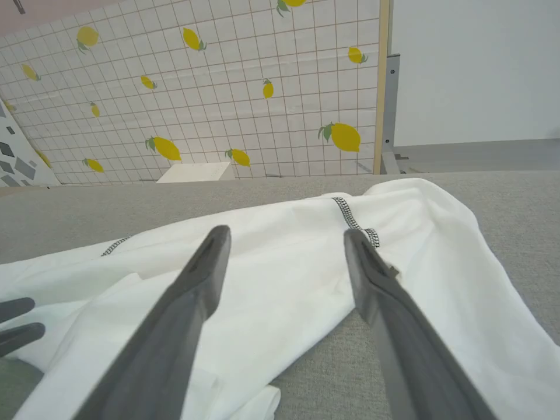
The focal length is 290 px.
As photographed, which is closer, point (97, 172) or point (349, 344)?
point (349, 344)

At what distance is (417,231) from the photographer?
238 millimetres

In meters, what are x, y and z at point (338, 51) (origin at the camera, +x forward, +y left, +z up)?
(0.699, -0.143, 0.390)

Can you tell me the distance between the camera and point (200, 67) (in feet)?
2.585

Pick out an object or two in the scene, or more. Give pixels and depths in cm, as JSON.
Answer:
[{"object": "garment", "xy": [282, 280], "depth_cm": 21.7}]

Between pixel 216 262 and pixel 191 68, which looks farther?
pixel 191 68

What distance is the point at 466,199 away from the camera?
28.8 cm

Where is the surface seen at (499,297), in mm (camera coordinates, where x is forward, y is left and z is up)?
(178, -137, -55)

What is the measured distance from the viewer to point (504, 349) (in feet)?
0.523

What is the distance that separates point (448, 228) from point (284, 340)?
0.155 m

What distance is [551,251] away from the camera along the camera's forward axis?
0.218m

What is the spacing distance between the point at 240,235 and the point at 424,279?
0.145 metres

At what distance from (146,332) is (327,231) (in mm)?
205

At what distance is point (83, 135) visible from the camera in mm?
1011

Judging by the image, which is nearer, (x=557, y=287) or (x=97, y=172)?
(x=557, y=287)

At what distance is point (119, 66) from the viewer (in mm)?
829

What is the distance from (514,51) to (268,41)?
68.8 cm

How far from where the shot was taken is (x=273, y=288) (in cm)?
21.2
